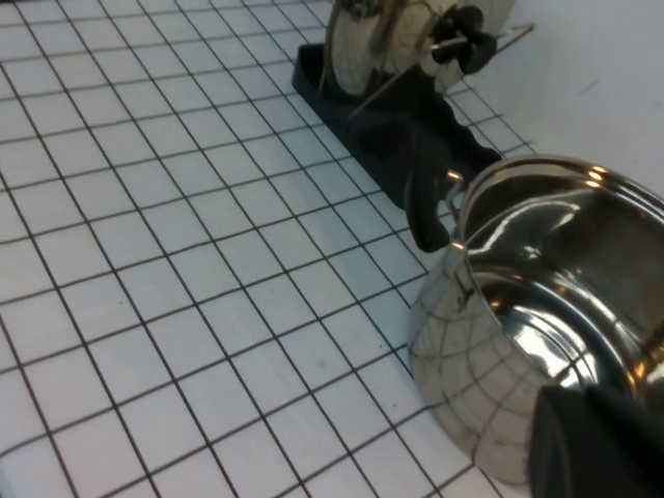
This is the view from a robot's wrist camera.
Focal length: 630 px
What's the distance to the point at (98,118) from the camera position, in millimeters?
532 mm.
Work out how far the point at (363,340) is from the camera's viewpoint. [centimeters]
47.9 cm.
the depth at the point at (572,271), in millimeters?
504 mm.
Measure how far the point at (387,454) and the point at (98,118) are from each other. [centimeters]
35.8 cm.
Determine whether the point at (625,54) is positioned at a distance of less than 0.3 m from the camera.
No.
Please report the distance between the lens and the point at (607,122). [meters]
0.647 m.
